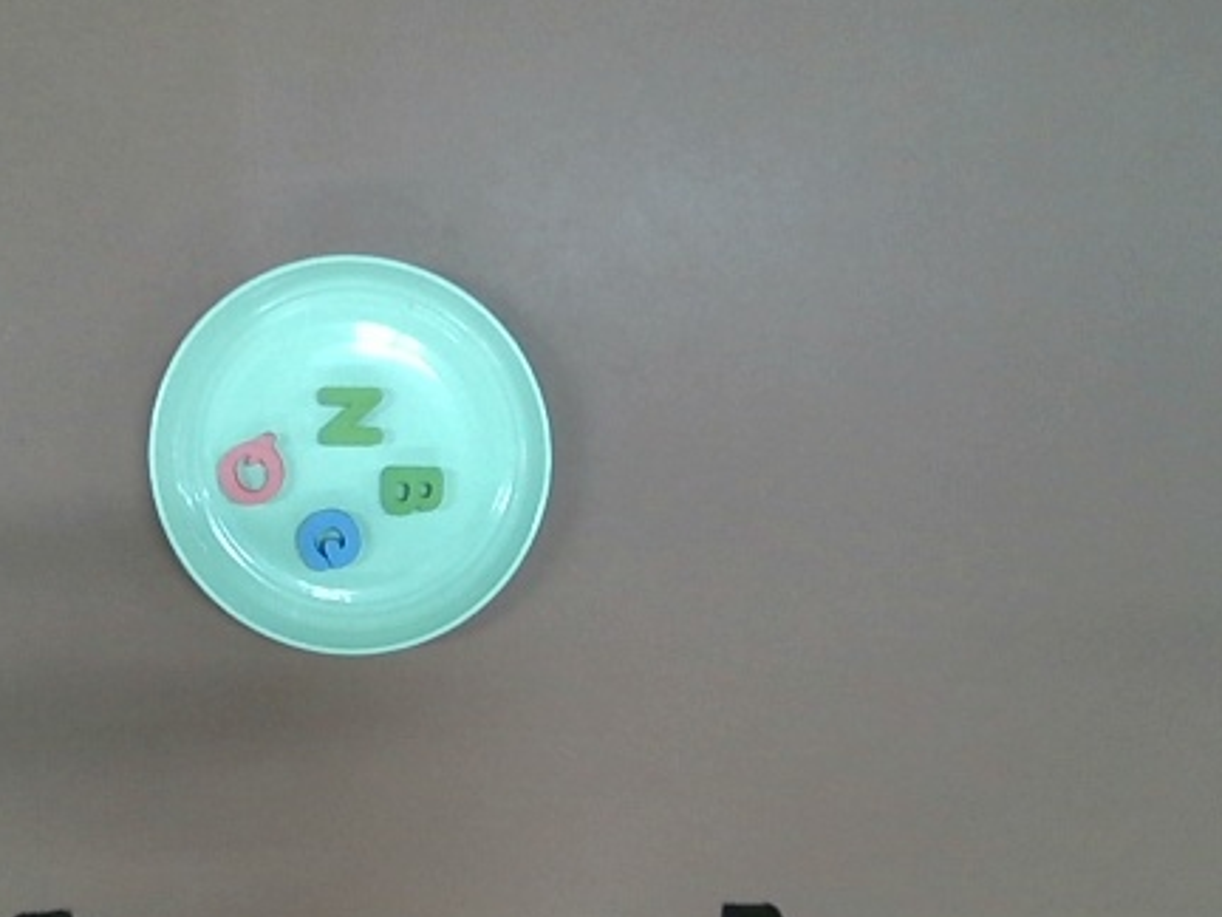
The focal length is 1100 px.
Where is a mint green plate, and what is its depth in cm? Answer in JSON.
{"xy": [346, 431], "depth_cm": 56.0}
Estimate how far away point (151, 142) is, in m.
0.538
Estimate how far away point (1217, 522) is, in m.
0.593
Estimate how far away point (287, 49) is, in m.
0.533
